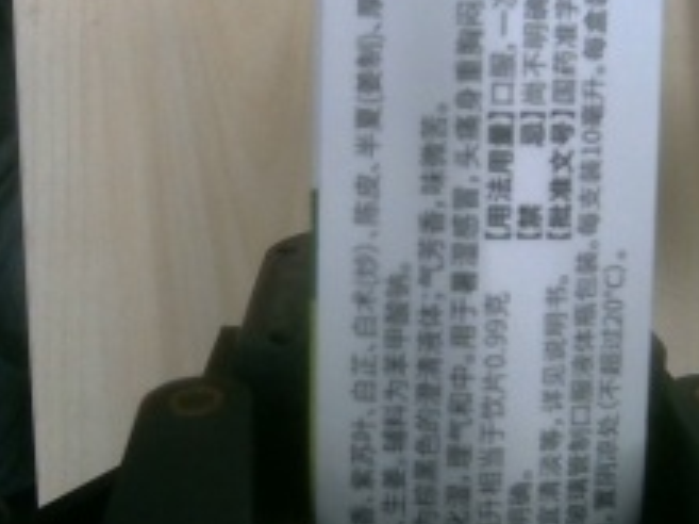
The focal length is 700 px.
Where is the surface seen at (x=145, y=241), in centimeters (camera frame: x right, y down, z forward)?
(-5.3, -0.6, 18.2)

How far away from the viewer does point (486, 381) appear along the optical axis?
0.064m

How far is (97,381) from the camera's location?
0.184 m

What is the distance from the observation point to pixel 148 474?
6.1 cm

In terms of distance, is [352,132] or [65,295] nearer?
[352,132]

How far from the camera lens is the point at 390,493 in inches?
2.58

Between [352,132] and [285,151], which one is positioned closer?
[352,132]

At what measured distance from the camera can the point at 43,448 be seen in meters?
0.185

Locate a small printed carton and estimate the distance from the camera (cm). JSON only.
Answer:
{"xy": [483, 177], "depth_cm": 6.1}

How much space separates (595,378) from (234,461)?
0.113 feet

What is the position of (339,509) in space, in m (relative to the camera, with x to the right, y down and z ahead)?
(-0.001, 0.023, 0.066)

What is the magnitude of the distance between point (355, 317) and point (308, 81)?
0.424 feet

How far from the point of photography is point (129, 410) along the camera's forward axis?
185 mm

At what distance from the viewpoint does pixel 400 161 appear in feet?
0.201

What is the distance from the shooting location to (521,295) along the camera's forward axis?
0.207ft

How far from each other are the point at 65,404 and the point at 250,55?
0.341 ft

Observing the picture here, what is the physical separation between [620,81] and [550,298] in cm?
2.0
